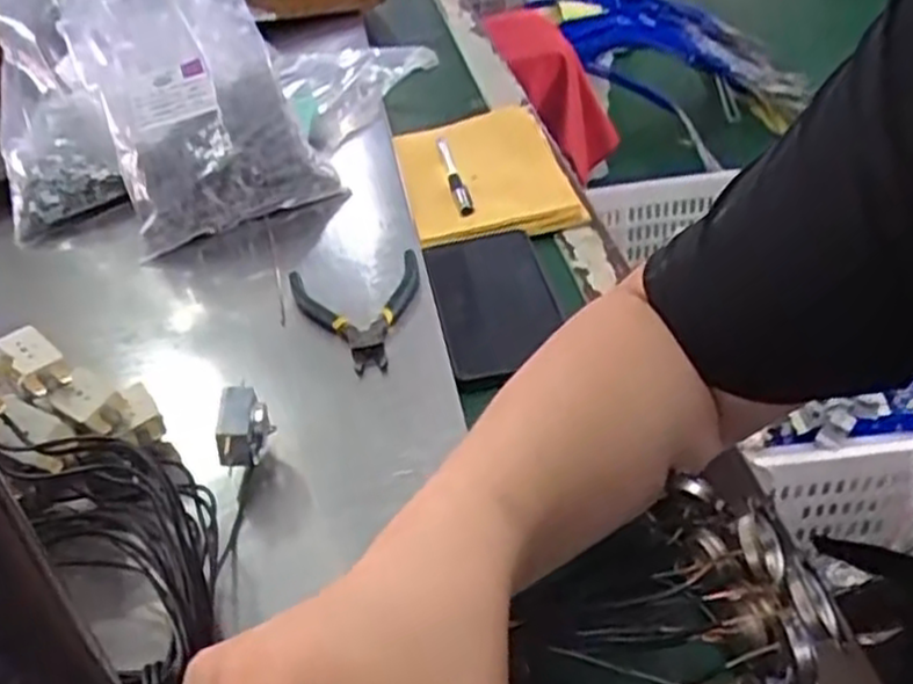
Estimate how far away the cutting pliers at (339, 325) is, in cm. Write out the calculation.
Edge pixels: (294, 300), (420, 276)
Actual size parallel to the image plane ≈ 8.4 cm
Size in pixels = √((420 - 294)² + (300 - 276)²) = 128 px
Focal length ≈ 880 px
Depth = focal length · actual size / size in pixels = 880 · 8.4 / 128 = 57.8 cm
